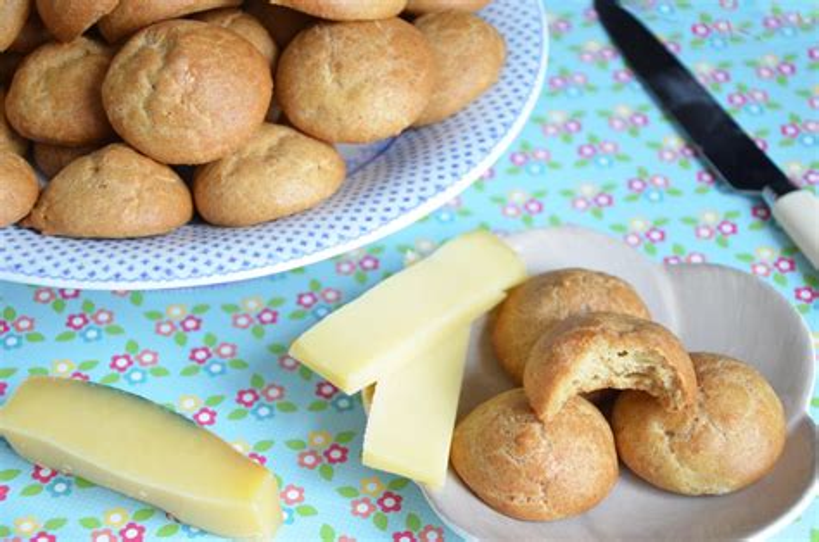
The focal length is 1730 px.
How far back from the lens is the round pastry at (705, 435), in centimetres? Format: JSON
Answer: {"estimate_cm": 45.8}
How far off is the cheese wedge at (410, 311) from whoever took this picture, in centimetres? Format: JSON
Answer: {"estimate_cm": 49.3}
Range to point (26, 81), in centimetres? Format: JSON
Answer: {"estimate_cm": 51.7}
What distance separates point (577, 123) from the camera, in centimetres? Format: JSON
Answer: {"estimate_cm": 61.0}
